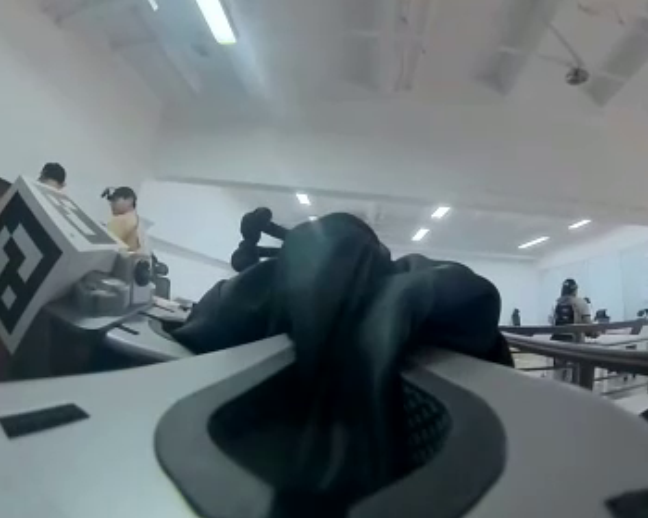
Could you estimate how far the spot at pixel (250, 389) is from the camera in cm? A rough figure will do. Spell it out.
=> eight centimetres
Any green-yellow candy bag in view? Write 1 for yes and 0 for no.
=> 0
